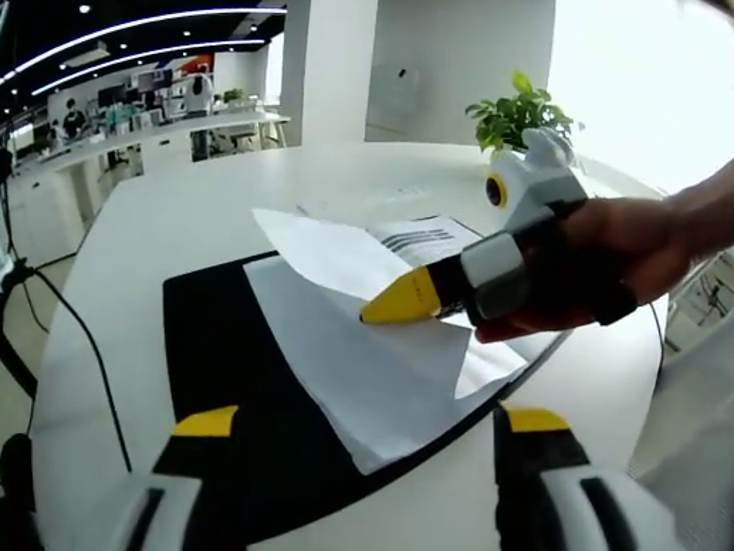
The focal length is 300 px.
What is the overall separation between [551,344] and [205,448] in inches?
13.29

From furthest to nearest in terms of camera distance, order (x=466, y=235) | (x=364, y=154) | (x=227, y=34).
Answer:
(x=227, y=34)
(x=364, y=154)
(x=466, y=235)

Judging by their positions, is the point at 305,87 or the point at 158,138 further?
the point at 305,87

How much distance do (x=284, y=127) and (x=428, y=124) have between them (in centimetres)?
153.6

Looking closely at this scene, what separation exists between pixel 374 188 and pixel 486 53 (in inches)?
103.73

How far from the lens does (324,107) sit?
8.408ft

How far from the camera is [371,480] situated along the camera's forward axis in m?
0.170

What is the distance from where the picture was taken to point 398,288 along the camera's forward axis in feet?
0.562

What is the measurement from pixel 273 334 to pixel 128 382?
0.519ft

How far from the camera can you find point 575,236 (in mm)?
150

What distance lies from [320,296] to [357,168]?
22.70 inches

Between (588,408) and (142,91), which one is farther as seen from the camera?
(142,91)

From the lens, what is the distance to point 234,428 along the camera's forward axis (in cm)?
8.6

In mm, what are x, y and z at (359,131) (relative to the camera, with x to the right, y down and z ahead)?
(-78, -1552, 2961)

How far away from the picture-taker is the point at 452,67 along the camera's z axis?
241.4 centimetres

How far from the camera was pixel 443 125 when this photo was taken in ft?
9.070

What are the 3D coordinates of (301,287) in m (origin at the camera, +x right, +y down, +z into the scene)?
(-0.075, 0.014, 0.338)

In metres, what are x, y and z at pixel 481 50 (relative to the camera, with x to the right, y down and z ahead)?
(1.102, -2.161, 2.111)

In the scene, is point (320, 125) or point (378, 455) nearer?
point (378, 455)

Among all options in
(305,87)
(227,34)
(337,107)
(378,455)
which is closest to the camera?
(378,455)

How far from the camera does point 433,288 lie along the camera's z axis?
16.6 centimetres

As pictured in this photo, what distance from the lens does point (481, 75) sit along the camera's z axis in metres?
2.229

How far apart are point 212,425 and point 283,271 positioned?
28.6 centimetres
